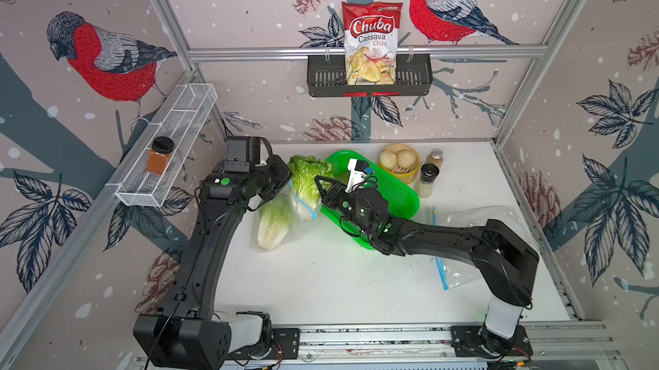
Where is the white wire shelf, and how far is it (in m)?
(179, 118), 0.872 m
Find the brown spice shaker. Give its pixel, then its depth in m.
(436, 157), 1.040 m
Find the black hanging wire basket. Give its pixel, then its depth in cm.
(326, 74), 96.6 cm
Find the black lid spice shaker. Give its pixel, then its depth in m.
(429, 171), 0.984 m
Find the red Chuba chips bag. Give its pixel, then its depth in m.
(371, 30), 0.862 m
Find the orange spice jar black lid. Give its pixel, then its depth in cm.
(160, 154), 66.5 cm
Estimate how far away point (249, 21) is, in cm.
90.1
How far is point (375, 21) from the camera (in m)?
0.863
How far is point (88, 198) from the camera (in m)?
0.616
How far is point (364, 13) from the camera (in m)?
0.869
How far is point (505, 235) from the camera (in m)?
0.497
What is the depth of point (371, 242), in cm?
63.8
